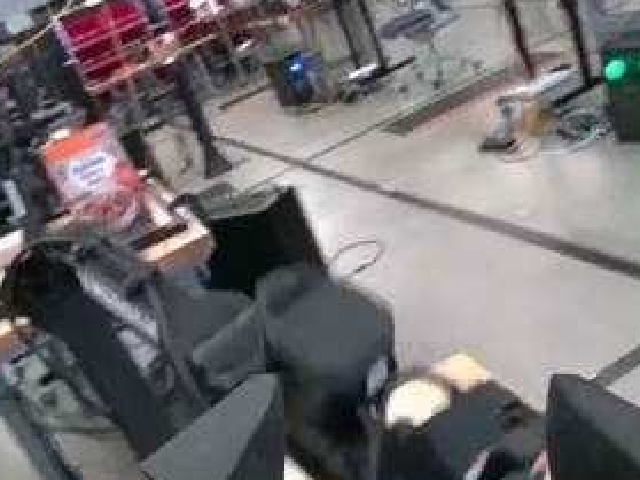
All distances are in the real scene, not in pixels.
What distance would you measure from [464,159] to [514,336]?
1841mm

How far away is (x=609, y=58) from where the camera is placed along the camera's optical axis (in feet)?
11.372

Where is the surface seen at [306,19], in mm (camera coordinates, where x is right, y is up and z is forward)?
(-93, 1567, 5470)

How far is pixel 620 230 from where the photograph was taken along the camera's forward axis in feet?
9.459

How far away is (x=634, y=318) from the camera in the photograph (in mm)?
2356

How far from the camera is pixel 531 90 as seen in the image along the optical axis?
13.780 feet

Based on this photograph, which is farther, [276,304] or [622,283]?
[622,283]

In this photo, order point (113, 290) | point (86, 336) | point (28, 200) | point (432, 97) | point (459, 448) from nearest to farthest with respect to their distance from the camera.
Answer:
point (459, 448) → point (113, 290) → point (86, 336) → point (28, 200) → point (432, 97)

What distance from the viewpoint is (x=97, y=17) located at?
511.7 centimetres

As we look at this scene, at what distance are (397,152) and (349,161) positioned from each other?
0.328m

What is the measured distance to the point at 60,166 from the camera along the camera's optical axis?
215.2 cm

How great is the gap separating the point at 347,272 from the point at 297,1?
8.898 ft

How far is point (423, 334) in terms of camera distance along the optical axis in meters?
2.747

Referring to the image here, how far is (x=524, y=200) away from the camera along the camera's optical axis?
3.463 m

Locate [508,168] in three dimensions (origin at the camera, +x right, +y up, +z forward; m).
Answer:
(0.973, 0.363, 3.871)

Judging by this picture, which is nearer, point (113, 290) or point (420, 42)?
point (113, 290)

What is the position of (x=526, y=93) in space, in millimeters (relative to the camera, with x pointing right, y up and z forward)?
(1154, 814, 4203)

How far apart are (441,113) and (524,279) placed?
7.878 ft

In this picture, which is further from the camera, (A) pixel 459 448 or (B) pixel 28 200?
(B) pixel 28 200

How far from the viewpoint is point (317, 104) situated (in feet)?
19.310

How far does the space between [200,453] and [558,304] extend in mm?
2657

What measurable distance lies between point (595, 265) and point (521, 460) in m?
2.491

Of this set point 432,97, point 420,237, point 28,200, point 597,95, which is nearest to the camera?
point 28,200
